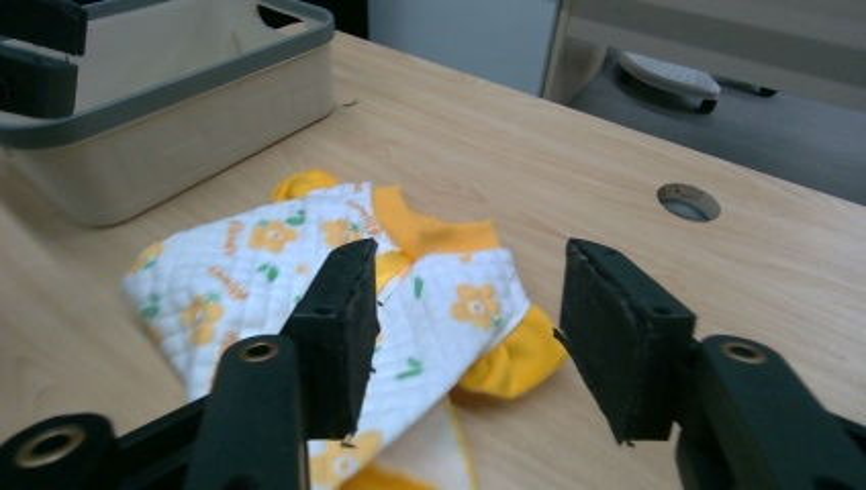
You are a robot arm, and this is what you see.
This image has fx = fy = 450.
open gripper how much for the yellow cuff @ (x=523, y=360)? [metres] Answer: Around 0.027 m across.
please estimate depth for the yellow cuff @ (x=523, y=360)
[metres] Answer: About 0.238 m.
